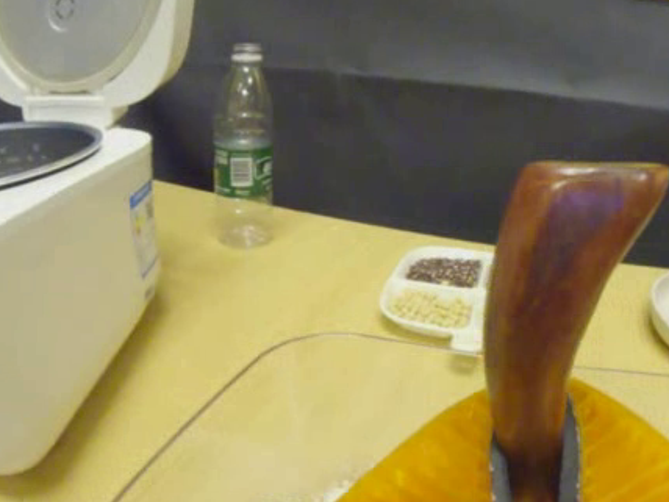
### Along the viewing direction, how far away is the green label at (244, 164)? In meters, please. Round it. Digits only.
0.52

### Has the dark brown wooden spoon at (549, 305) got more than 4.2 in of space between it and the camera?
No.

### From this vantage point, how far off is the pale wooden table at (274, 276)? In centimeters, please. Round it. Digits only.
50

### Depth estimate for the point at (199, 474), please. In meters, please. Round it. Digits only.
0.26

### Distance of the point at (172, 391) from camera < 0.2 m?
No.

